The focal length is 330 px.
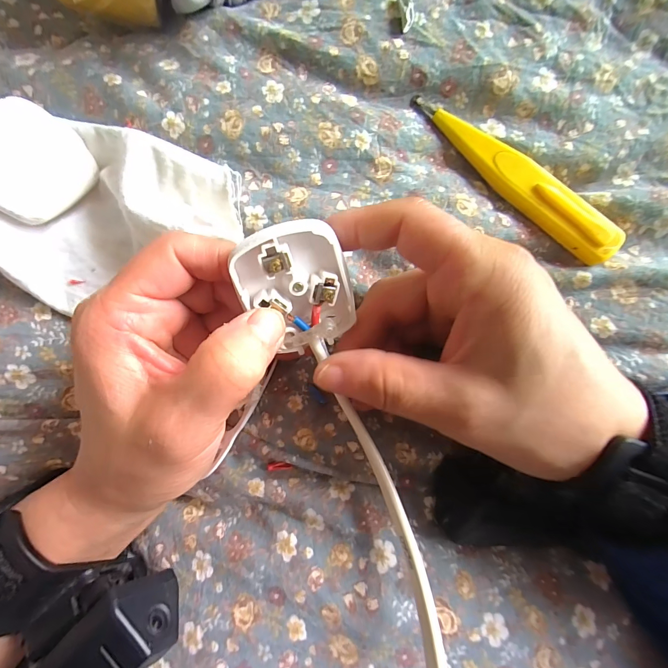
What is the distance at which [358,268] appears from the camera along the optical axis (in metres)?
0.169

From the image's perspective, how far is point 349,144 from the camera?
0.166m

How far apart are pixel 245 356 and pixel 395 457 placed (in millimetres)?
96

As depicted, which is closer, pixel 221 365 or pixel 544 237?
pixel 221 365

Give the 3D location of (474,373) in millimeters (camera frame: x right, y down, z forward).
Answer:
(48, 14, 111)

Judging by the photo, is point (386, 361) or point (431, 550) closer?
point (386, 361)

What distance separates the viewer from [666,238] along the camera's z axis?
0.164 meters

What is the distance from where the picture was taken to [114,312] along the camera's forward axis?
0.117 m

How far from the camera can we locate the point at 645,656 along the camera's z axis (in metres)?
0.154

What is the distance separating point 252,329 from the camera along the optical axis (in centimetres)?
11.8

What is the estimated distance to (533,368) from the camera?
4.06 inches

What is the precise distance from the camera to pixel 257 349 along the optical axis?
0.374 feet

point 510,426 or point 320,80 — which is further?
point 320,80

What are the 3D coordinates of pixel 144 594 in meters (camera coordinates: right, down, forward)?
(-0.084, 0.114, 0.143)

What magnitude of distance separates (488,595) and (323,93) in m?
0.255

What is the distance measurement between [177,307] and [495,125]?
0.184m

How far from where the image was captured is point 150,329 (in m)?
0.126

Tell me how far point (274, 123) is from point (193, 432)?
0.496ft

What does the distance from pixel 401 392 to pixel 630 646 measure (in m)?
0.173

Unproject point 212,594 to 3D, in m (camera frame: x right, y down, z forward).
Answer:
(-0.059, 0.125, 0.157)

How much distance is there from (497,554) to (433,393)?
0.338 feet
